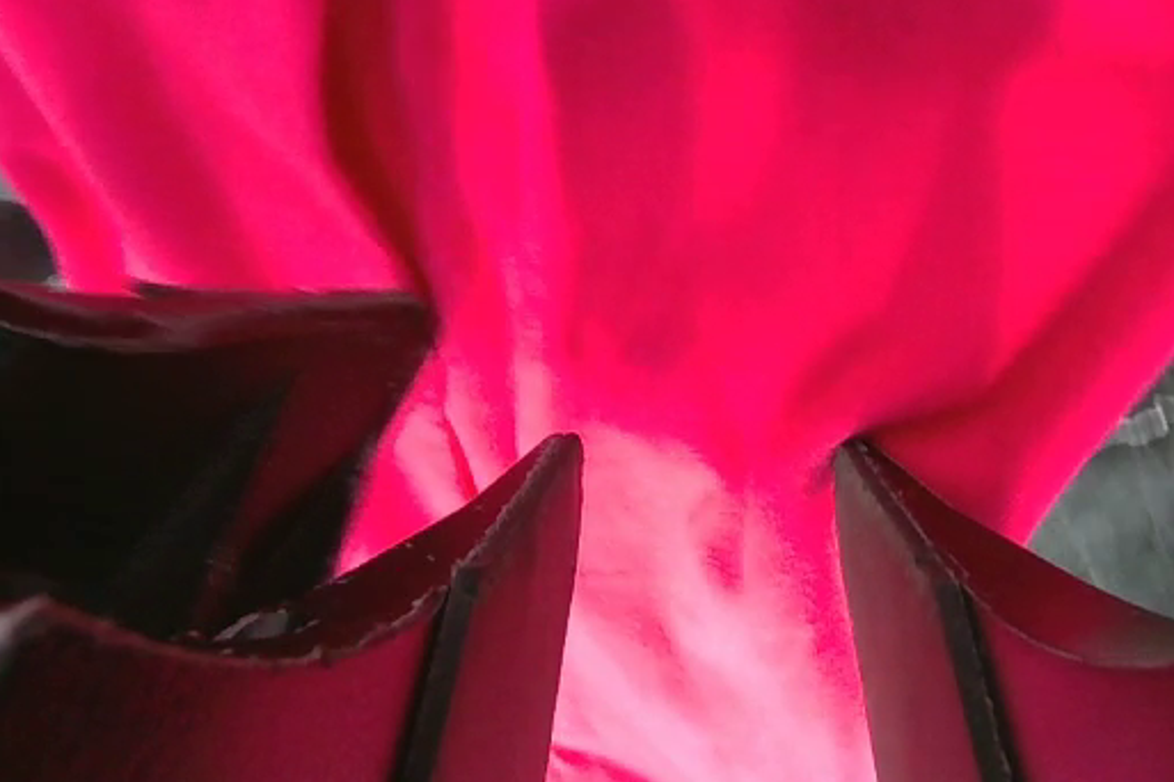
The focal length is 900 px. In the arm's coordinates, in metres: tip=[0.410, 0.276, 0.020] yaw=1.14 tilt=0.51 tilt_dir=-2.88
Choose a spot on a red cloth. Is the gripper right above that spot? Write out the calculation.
Red cloth: at (781, 117)
Going straight down, the gripper lands at: (705, 455)
Offset right in the picture: about 0.012 m
Offset up in the picture: about 0.057 m
Picture right, in the arm's axes = (cos(yaw), sin(yaw)) = (cos(1.14), sin(1.14)) = (0.418, 0.909)
Picture up, in the arm's axes = (-sin(yaw), cos(yaw)) = (-0.909, 0.418)
Move = offset right * picture right + offset up * picture up = 0.012 * (0.418, 0.909) + 0.057 * (-0.909, 0.418) = (-0.047, 0.035) m
Target = tip + move = (0.410, 0.276) + (-0.047, 0.035) = (0.363, 0.311) m
Distance to move = sqrt((-0.047)^2 + 0.035^2) = 0.059 m
Lined up (within 0.02 m)? 0.059 >= 0.02, so no
